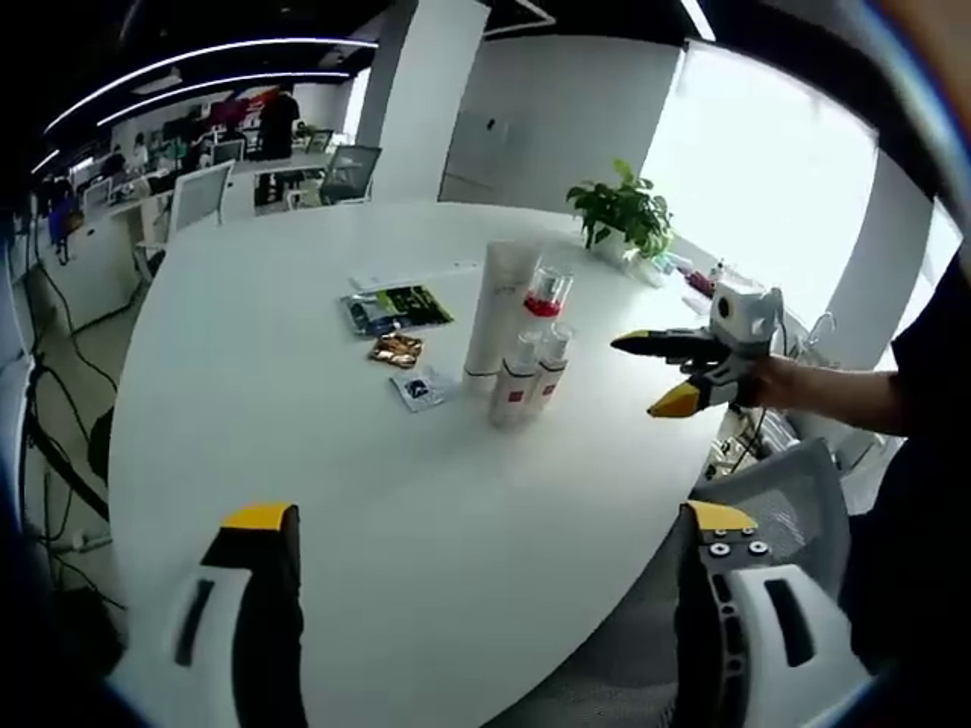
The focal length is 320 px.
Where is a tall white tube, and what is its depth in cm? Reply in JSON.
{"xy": [510, 261], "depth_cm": 28.9}
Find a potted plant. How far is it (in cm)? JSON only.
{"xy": [625, 219], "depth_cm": 89.5}
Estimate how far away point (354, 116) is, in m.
4.476
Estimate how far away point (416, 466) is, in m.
0.294
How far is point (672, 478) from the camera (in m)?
0.352
